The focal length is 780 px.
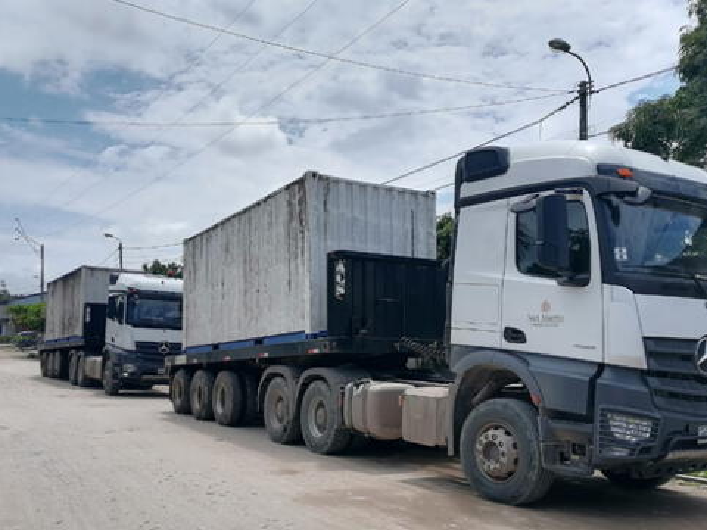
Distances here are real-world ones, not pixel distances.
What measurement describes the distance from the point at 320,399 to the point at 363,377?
29.7 inches

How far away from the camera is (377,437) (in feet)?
31.7

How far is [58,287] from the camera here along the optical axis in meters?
29.7

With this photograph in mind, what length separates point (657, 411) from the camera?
6.35 metres

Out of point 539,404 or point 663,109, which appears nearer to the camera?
point 539,404

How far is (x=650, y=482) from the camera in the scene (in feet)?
26.7

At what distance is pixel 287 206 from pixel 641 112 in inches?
406

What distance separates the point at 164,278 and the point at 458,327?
619 inches

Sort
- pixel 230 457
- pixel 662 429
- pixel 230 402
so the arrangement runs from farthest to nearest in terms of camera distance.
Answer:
1. pixel 230 402
2. pixel 230 457
3. pixel 662 429

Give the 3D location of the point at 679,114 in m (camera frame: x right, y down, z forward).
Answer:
(7.17, -3.32, 17.22)

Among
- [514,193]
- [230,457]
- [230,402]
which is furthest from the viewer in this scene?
[230,402]

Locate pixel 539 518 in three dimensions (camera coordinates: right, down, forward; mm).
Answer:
(1618, 2208, 6800)

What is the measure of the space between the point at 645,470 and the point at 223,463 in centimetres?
510

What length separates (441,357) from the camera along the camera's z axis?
10.4 metres

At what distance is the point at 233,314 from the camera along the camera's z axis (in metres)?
13.7

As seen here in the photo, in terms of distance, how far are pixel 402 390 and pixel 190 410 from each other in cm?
797

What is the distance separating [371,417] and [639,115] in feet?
38.8

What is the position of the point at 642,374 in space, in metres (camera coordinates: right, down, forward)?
(2.39, 0.91, 6.47)

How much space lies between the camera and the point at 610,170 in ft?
22.6

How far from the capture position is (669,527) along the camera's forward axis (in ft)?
21.9

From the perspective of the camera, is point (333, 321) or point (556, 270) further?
point (333, 321)

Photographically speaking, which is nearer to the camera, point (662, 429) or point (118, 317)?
point (662, 429)

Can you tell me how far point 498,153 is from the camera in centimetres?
781
